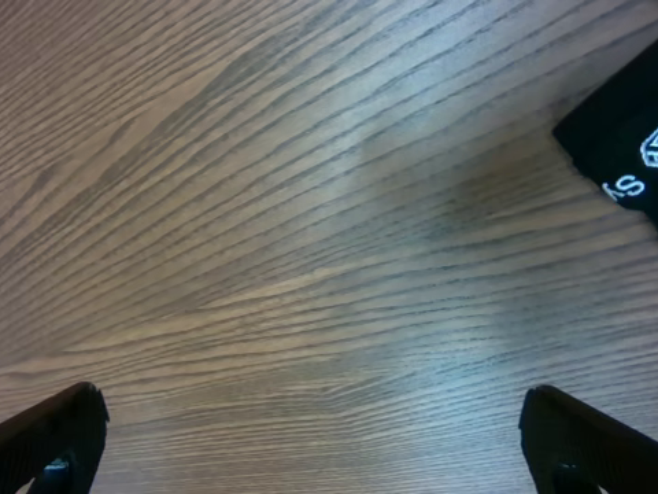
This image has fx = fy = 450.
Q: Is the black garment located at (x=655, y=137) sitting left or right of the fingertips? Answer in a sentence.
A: Aligning the TCP with the black garment requires a shift to the right.
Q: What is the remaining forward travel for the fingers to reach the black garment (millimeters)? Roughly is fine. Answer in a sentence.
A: Moving straight along its axis, the tool tip reaches the level of the black garment after 99 mm.
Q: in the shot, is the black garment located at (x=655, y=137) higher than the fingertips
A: Yes.
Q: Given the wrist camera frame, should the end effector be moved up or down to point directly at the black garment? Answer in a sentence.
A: The gripper, to aim squarely at the black garment, must move in the image up.
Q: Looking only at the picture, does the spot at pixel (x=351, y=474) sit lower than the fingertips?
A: Yes.
